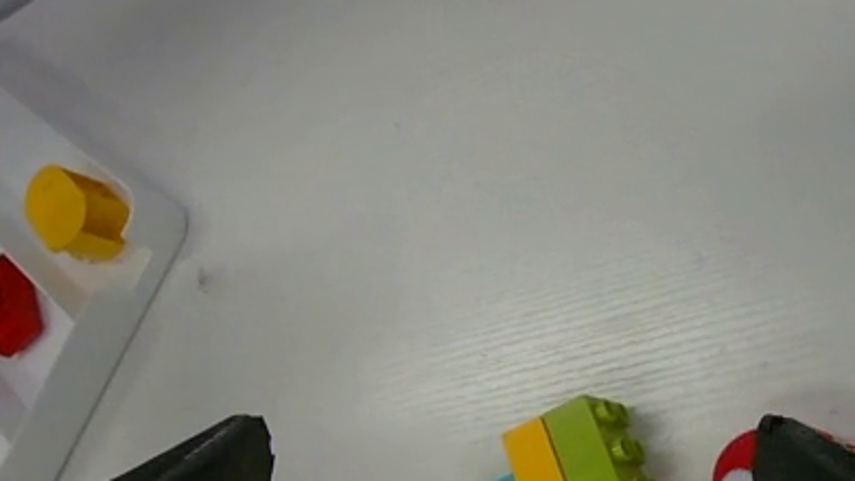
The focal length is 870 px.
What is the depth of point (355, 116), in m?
0.442
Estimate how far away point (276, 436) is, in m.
0.429
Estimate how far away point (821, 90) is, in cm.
33.1
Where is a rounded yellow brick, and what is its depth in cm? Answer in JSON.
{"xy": [79, 215], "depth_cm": 47.9}
